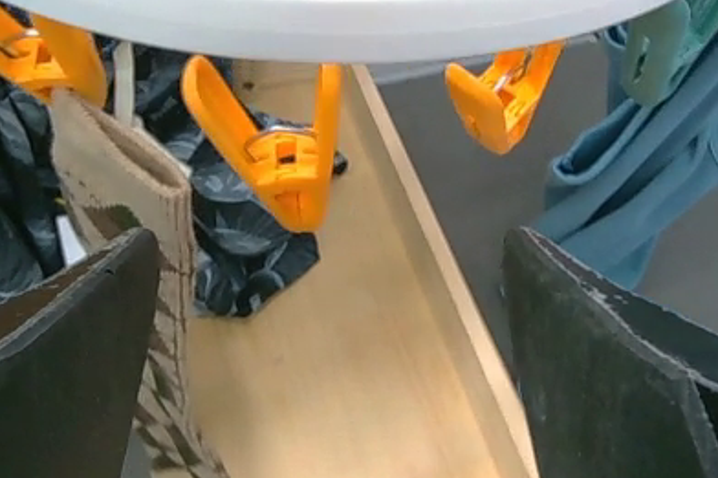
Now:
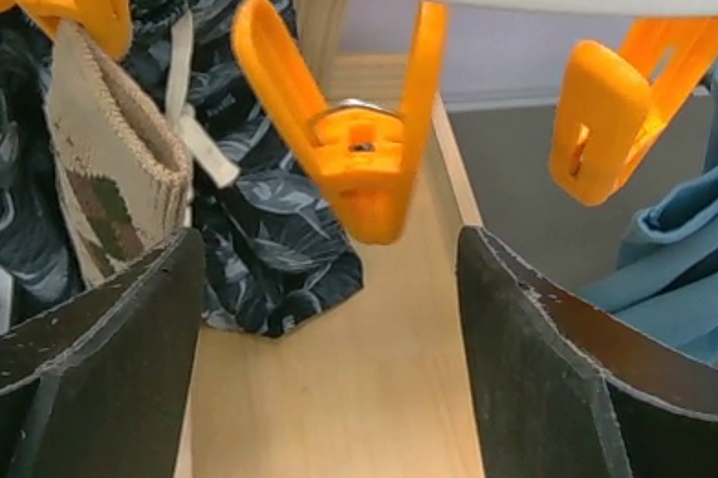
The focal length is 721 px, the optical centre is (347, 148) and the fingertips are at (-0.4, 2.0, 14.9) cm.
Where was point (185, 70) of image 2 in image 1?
[131, 87]
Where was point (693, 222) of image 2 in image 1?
[598, 164]
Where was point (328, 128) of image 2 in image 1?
[260, 147]
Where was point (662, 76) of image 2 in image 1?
[532, 59]
